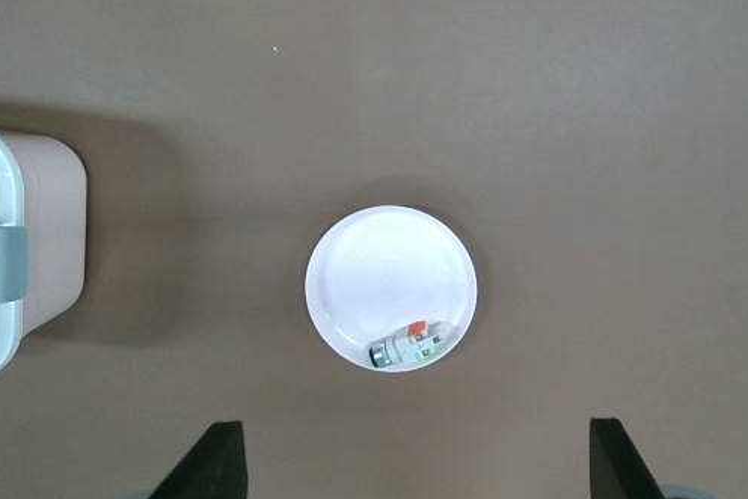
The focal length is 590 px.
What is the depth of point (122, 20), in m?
0.603
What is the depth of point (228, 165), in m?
0.624
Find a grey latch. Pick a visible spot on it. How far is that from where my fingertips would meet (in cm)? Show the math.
Where the fingertips would meet: at (417, 428), depth ≈ 16.4 cm
Grey latch: at (2, 258), depth ≈ 48.2 cm
Forward = object depth − fingertip depth = 48.2 − 16.4 = 31.8 cm
Right of the fingertips ≈ -36.7 cm
Down from the fingertips ≈ -2.5 cm
Total distance = √(forward² + right² + down²) = √(31.8² + (-36.7)² + (-2.5)²) = 48.6 cm
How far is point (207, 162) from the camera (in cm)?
62.4
